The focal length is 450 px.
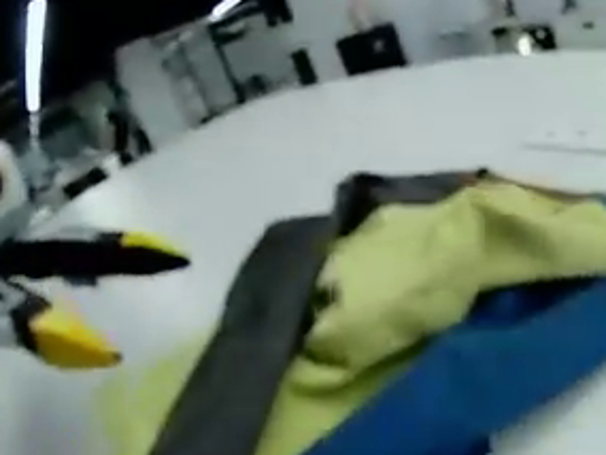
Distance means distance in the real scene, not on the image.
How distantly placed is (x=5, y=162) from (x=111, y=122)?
18.574 feet

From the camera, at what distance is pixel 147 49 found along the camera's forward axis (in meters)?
5.42

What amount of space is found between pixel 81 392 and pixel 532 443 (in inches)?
12.63

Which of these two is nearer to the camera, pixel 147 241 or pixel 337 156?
pixel 147 241

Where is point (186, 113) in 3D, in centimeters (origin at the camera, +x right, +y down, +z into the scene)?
(-157.6, -157.1, 580.1)

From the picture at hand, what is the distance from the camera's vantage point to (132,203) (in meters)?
0.90

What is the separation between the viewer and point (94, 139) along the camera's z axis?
17.064ft

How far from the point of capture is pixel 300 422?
7.48 inches

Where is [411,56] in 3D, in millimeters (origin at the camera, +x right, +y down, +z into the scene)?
(657, -1080, 2583)

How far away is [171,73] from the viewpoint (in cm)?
563.6

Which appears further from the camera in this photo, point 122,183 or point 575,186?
point 122,183

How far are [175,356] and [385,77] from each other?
38.61 inches

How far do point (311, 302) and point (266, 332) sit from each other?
0.03m

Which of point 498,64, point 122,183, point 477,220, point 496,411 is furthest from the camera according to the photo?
point 122,183

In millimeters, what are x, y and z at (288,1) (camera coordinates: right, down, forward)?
(-124, -1770, 3155)

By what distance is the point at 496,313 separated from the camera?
194 mm

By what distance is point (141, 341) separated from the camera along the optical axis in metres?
0.34

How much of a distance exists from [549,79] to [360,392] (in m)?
0.65

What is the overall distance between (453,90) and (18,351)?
781mm

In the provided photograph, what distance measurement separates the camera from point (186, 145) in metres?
1.37

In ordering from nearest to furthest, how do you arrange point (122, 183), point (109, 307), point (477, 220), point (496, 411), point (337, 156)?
point (496, 411) < point (477, 220) < point (109, 307) < point (337, 156) < point (122, 183)

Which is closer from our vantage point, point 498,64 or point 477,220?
point 477,220

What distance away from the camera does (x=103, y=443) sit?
242mm
